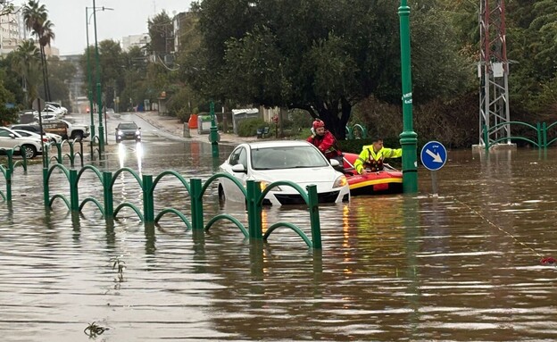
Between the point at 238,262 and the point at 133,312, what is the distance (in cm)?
295

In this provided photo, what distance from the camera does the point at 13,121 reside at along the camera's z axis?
6094 cm

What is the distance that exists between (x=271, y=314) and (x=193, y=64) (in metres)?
34.9

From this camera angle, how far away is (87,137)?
79.9m

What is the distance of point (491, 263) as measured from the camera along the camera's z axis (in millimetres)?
10750

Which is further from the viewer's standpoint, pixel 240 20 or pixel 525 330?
pixel 240 20

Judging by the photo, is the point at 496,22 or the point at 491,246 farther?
the point at 496,22

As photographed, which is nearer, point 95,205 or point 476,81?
point 95,205

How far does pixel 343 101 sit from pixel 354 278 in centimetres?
3204

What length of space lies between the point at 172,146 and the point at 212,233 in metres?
44.9

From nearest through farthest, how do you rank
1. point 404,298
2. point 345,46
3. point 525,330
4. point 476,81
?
point 525,330, point 404,298, point 345,46, point 476,81

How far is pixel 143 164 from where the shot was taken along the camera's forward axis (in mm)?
39625

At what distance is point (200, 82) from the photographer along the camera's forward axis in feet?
139

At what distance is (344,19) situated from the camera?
39188 millimetres

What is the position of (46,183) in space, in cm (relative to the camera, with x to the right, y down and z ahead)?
(-416, 22, 2014)

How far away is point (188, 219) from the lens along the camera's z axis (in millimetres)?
17375

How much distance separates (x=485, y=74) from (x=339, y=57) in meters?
5.90

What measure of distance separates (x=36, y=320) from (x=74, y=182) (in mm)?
10222

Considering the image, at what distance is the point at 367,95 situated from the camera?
41062 millimetres

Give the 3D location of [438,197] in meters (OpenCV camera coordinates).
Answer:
(2.75, 0.46, 19.22)

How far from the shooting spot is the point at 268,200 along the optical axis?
720 inches

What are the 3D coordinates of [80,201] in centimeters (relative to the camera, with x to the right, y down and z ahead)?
(-388, 60, 2202)

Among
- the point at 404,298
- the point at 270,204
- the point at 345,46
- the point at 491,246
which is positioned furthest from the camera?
the point at 345,46
